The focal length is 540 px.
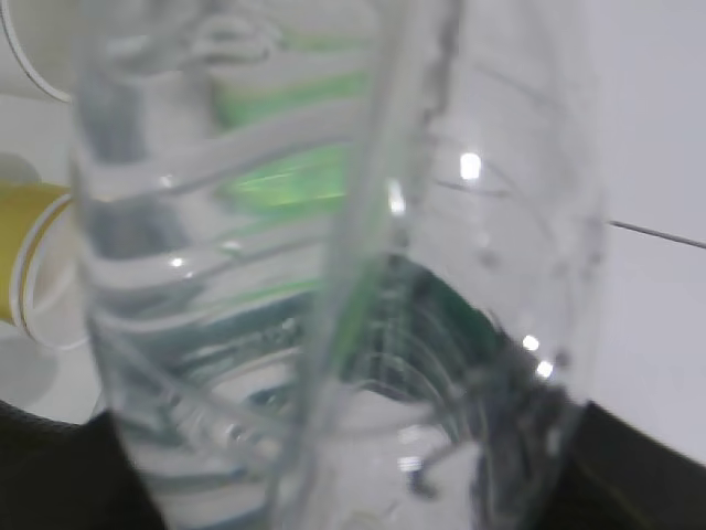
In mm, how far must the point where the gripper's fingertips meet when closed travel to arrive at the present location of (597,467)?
63

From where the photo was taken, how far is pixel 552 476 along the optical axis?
0.215 feet

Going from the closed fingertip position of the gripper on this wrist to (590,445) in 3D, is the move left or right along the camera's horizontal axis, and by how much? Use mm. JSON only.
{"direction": "right", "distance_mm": 32}

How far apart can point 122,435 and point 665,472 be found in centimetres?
7.0

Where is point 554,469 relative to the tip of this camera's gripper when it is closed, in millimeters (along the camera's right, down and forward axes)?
(25, 2, -55)

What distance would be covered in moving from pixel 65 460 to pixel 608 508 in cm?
6.4

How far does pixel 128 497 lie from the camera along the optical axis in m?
0.061

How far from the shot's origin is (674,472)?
6.5 cm

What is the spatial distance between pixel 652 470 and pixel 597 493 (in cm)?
1.0

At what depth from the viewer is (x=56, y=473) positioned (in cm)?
6.6

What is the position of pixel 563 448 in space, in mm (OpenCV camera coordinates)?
(27, 27, 71)

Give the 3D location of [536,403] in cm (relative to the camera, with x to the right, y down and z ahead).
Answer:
(2.8, 2.4, 8.3)

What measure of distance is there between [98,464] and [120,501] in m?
0.011

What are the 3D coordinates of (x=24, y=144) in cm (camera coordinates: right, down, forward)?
(-15.9, -4.9, 26.3)

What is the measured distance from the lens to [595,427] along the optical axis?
76 mm

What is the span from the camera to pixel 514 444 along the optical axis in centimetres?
8.0

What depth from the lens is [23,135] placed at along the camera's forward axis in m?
0.262

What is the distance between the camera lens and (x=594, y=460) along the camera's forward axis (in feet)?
0.222

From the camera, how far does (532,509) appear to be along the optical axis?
7.2 cm

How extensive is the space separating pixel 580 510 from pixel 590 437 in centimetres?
1.8

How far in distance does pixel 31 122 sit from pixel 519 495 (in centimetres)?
27.7
